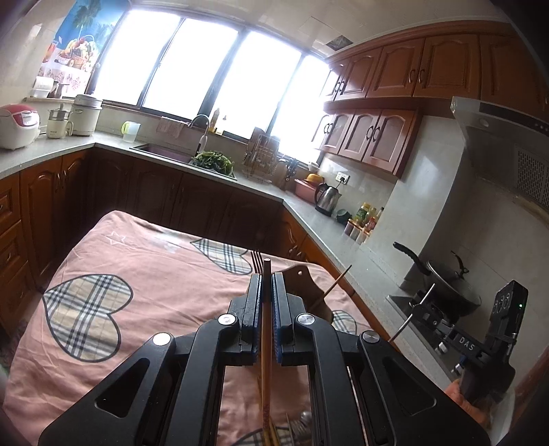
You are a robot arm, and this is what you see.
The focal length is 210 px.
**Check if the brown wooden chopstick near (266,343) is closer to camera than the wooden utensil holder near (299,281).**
yes

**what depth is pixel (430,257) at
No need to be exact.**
around 75 centimetres

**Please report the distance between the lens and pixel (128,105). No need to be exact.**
around 149 centimetres

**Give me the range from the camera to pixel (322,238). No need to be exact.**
around 102 centimetres

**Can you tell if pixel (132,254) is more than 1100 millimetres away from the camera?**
no

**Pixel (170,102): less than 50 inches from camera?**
no

